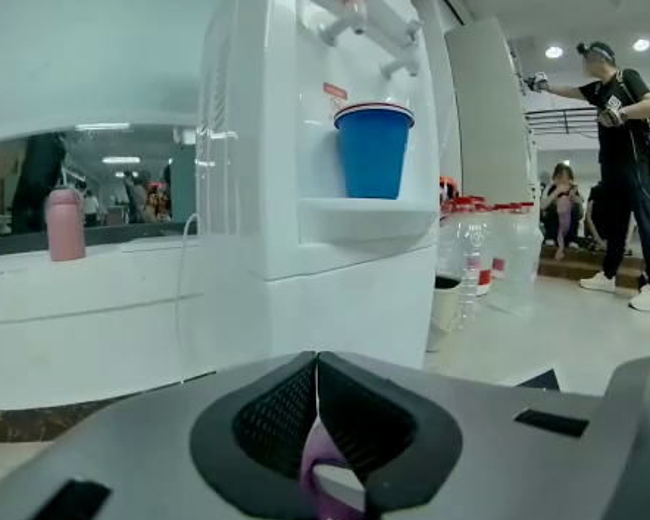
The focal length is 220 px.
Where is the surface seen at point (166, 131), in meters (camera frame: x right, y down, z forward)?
(-0.543, -0.441, 0.587)

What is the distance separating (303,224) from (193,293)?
35.9 centimetres

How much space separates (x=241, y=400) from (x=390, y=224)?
177mm

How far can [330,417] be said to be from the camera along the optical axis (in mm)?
96

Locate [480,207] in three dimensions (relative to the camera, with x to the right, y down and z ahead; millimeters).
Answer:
(720, -232, 901)

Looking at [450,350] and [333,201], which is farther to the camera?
[450,350]

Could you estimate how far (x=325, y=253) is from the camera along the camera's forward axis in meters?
0.18

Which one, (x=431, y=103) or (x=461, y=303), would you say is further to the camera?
(x=461, y=303)

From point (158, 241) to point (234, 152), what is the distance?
446 millimetres

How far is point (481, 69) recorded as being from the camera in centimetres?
99.8

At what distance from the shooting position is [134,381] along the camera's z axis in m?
0.34

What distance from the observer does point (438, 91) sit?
1.25 metres

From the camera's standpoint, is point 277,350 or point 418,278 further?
point 418,278

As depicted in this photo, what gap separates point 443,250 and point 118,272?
1.05 m

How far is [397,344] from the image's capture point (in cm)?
29.2

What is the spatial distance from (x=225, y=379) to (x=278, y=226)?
0.328 ft

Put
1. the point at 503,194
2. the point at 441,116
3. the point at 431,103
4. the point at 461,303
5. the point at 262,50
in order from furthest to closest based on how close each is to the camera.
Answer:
the point at 441,116
the point at 503,194
the point at 461,303
the point at 431,103
the point at 262,50

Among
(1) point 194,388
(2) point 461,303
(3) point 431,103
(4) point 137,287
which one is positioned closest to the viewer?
(1) point 194,388

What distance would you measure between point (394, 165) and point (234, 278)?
0.17 meters

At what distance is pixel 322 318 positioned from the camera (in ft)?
0.62

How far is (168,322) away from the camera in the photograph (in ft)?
1.23

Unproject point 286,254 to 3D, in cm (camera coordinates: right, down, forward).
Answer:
(-2.8, -0.4, 15.5)

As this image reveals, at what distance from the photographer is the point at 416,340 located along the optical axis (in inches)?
13.25
